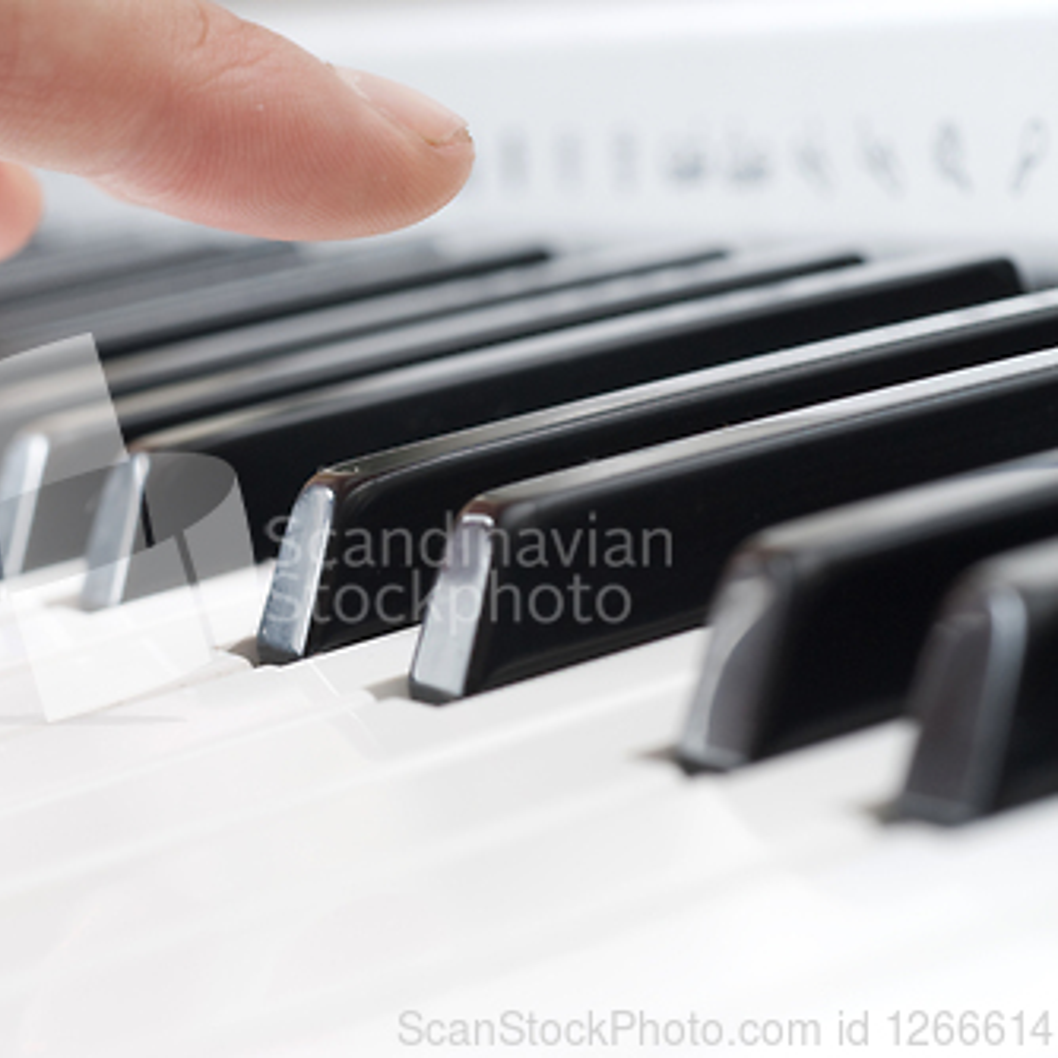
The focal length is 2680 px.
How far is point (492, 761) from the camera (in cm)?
11.7
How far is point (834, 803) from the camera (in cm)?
10.8
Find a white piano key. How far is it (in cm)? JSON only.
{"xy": [223, 847], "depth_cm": 11.2}
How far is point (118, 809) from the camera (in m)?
0.117
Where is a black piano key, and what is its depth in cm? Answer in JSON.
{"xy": [555, 372], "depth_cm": 16.2}
